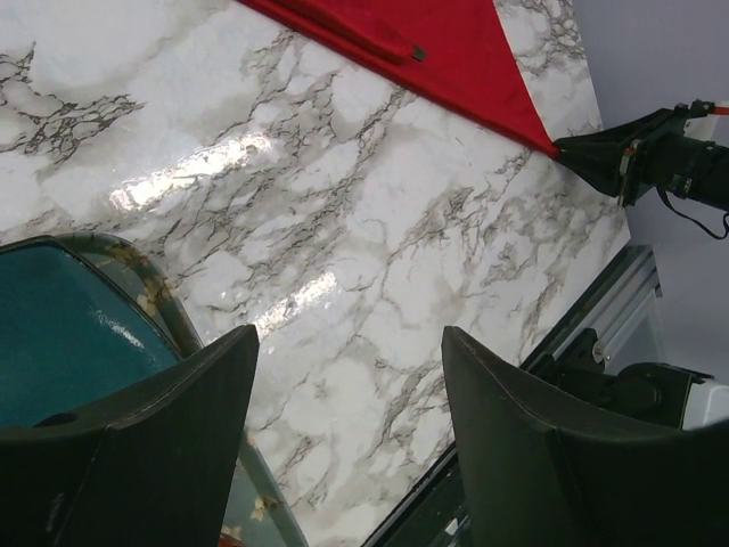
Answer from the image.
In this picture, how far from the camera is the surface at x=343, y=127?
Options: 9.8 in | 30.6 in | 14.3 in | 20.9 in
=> 14.3 in
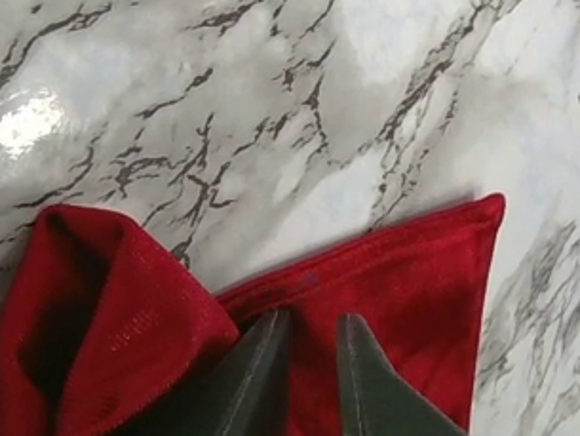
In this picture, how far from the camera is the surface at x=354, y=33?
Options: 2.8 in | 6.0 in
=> 6.0 in
